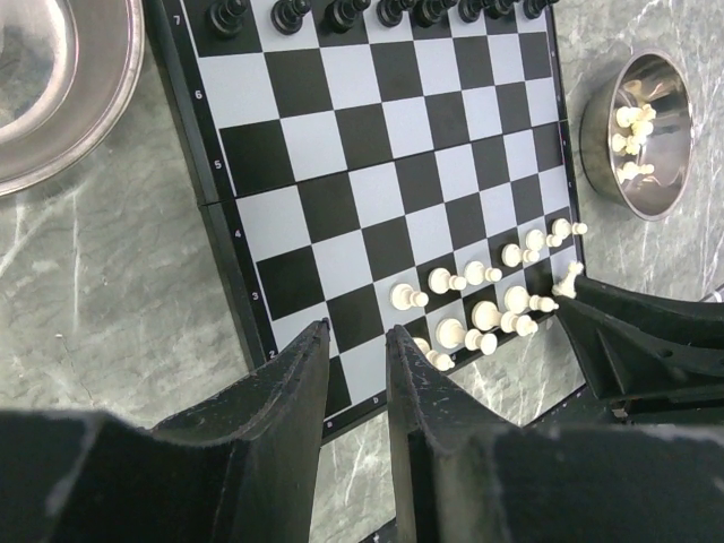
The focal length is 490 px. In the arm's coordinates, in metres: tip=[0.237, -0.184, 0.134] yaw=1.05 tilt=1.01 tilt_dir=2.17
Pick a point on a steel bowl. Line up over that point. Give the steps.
Steel bowl: pixel (648, 79)
Going straight down, the gripper lands at: (236, 305)
Gap right in the picture ≈ 0.357 m
Gap up in the picture ≈ 0.184 m
Picture right, in the arm's axes = (cos(yaw), sin(yaw)) = (cos(1.05), sin(1.05)) = (0.498, 0.867)
Picture up, in the arm's axes = (-sin(yaw), cos(yaw)) = (-0.867, 0.498)
Move = gap right × picture right + gap up × picture up = 0.357 × (0.498, 0.867) + 0.184 × (-0.867, 0.498) = (0.018, 0.401) m
Goal = tip + move = (0.237, -0.184) + (0.018, 0.401) = (0.255, 0.217) m
Length of the move = √(0.018² + 0.401²) = 0.401 m
Already lined up (within 0.02 m)? 0.401 ≥ 0.02, so no
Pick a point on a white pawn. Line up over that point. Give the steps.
White pawn: pixel (408, 299)
Going straight down, the gripper lands at: (236, 305)
Gap right in the picture ≈ 0.098 m
Gap up in the picture ≈ 0.001 m
Picture right, in the arm's axes = (cos(yaw), sin(yaw)) = (cos(1.05), sin(1.05)) = (0.498, 0.867)
Picture up, in the arm's axes = (-sin(yaw), cos(yaw)) = (-0.867, 0.498)
Move = gap right × picture right + gap up × picture up = 0.098 × (0.498, 0.867) + 0.001 × (-0.867, 0.498) = (0.048, 0.085) m
Goal = tip + move = (0.237, -0.184) + (0.048, 0.085) = (0.285, -0.099) m
Length of the move = √(0.048² + 0.085²) = 0.098 m
Already lined up (within 0.02 m)? 0.098 ≥ 0.02, so no
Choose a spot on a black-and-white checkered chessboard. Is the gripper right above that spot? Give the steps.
Black-and-white checkered chessboard: pixel (379, 155)
Going straight down, the gripper lands at: (236, 305)
Gap right in the picture ≈ 0.079 m
Gap up in the picture ≈ 0.082 m
Picture right, in the arm's axes = (cos(yaw), sin(yaw)) = (cos(1.05), sin(1.05)) = (0.498, 0.867)
Picture up, in the arm's axes = (-sin(yaw), cos(yaw)) = (-0.867, 0.498)
Move = gap right × picture right + gap up × picture up = 0.079 × (0.498, 0.867) + 0.082 × (-0.867, 0.498) = (-0.032, 0.109) m
Goal = tip + move = (0.237, -0.184) + (-0.032, 0.109) = (0.205, -0.075) m
Length of the move = √((-0.032)² + 0.109²) = 0.114 m
Lined up (within 0.02 m)? 0.114 ≥ 0.02, so no
